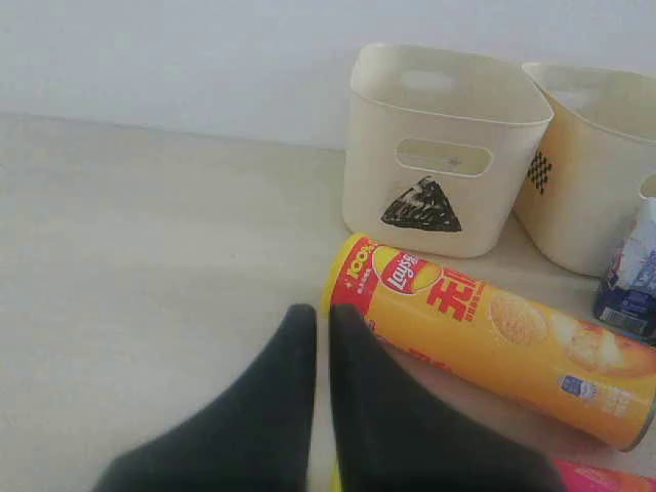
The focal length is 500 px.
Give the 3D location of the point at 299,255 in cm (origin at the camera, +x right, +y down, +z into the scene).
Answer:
(-2.5, 3.1, 48.0)

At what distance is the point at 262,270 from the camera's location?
45.6 cm

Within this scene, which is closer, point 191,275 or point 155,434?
point 155,434

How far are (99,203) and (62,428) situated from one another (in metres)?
0.267

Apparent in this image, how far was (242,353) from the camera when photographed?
372mm

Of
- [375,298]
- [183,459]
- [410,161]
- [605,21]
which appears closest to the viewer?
[183,459]

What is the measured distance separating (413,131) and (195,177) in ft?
0.925

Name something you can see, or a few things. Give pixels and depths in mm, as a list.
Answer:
- yellow tube (491,338): 324 mm
- triangle bin (441,153): 499 mm

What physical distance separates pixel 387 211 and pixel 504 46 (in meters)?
0.278

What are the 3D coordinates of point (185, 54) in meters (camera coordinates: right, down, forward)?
(-0.175, -0.209, 0.630)

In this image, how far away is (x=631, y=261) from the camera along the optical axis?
0.382 meters

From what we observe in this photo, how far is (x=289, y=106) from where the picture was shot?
66.0 cm

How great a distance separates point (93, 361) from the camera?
1.156 feet

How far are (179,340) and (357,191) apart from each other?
213mm

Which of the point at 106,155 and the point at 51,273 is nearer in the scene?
the point at 51,273

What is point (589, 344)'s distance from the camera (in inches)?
12.33

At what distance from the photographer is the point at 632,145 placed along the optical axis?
403 mm

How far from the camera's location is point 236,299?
420 mm
